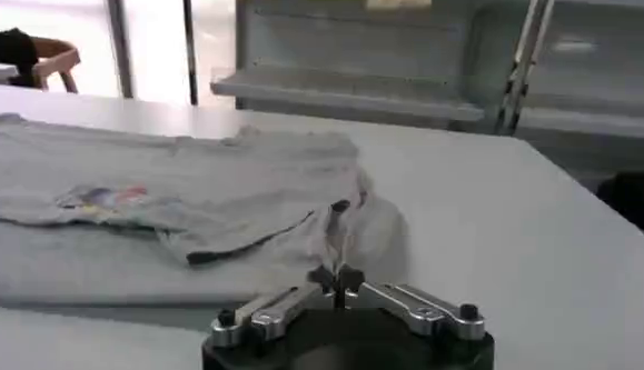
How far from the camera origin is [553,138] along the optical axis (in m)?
1.501

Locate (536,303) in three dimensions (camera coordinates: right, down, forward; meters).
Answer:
(0.162, 0.090, 0.271)

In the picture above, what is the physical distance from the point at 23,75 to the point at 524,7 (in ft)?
6.650

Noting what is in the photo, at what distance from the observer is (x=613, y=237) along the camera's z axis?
0.370 m

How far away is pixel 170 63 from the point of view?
6.096ft

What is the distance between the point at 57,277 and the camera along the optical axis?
0.258 meters

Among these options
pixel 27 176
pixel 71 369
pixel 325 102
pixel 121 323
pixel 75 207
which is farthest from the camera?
pixel 325 102

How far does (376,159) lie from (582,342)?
34.0 centimetres

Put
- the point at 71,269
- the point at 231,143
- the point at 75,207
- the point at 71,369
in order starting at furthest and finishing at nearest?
the point at 231,143, the point at 75,207, the point at 71,269, the point at 71,369

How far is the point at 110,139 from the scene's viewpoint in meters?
0.512

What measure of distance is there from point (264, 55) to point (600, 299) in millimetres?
1494

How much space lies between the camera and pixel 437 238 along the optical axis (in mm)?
347

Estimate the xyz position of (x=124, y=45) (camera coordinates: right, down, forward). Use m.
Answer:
(-0.985, -0.696, 1.858)

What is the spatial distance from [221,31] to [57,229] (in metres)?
1.631

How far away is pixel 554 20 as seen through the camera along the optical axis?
1.362 metres

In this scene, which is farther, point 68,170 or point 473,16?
point 473,16

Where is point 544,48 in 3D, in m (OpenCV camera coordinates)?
(0.849, -0.521, 1.402)

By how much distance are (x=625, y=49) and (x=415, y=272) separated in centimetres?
163.0

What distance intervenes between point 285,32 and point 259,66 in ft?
0.552

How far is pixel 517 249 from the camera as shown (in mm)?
339

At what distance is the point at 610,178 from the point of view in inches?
59.85

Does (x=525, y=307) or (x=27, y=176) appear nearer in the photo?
(x=525, y=307)

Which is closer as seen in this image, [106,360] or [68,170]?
[106,360]
